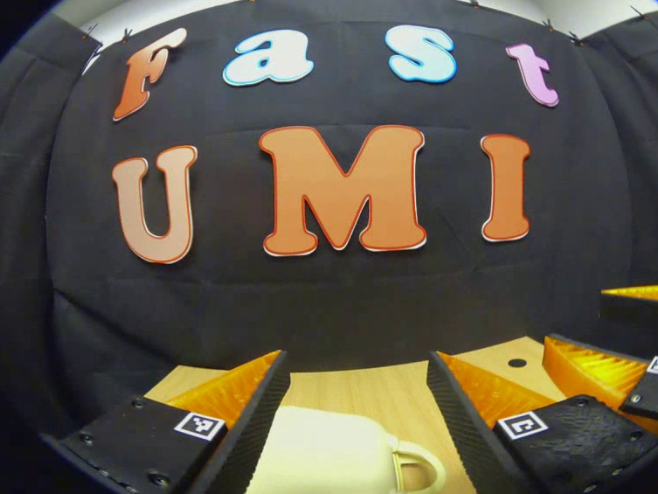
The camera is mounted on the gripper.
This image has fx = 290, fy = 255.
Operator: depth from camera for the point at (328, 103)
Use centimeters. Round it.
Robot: 57 cm.
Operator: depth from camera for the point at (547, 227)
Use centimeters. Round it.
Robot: 62 cm.
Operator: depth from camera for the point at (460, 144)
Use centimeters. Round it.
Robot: 59 cm.
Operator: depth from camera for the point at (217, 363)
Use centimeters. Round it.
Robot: 71 cm.
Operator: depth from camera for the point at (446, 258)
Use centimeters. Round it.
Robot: 64 cm.
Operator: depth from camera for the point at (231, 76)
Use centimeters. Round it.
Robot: 55 cm.
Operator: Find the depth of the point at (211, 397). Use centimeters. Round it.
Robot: 9 cm.
